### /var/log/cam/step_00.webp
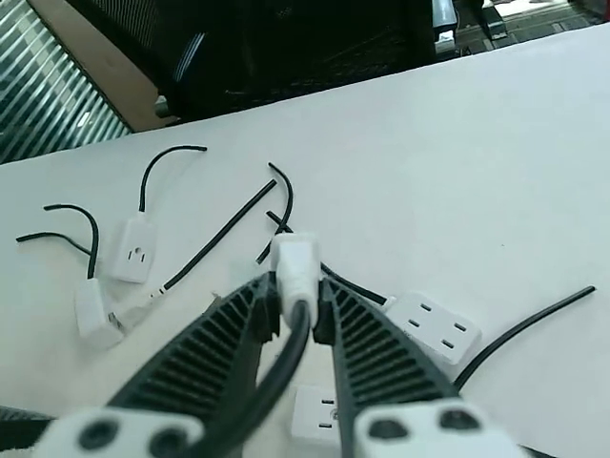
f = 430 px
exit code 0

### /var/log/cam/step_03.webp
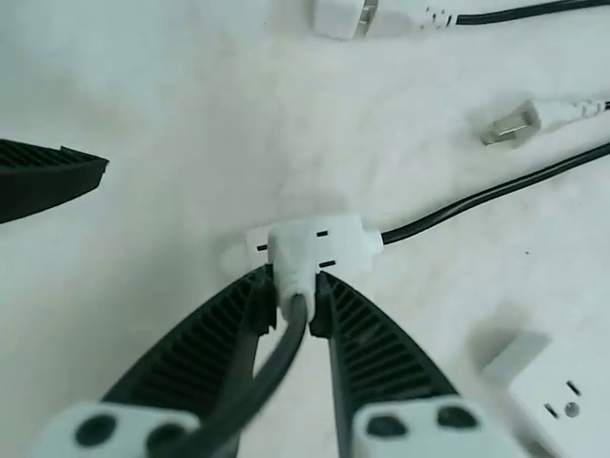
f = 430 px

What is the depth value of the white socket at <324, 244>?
177 millimeters from the camera.
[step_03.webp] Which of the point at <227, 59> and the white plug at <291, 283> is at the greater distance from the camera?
The point at <227, 59>, it's more distant.
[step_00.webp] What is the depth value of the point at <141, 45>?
Depth: 648 millimeters.
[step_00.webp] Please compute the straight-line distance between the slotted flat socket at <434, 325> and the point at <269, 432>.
111 millimeters
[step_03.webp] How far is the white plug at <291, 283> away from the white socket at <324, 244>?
Just about 50 millimeters.
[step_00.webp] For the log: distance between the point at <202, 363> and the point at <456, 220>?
Around 243 millimeters, point to point.
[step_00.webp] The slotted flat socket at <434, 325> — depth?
Looks like 239 millimeters.
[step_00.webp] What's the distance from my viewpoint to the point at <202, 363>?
Roughly 92 millimeters.
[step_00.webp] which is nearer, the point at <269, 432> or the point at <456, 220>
That would be the point at <269, 432>.
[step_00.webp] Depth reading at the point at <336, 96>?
427 millimeters.
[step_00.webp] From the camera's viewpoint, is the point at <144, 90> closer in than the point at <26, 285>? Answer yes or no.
no
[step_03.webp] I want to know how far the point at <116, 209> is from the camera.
About 187 millimeters from the camera.
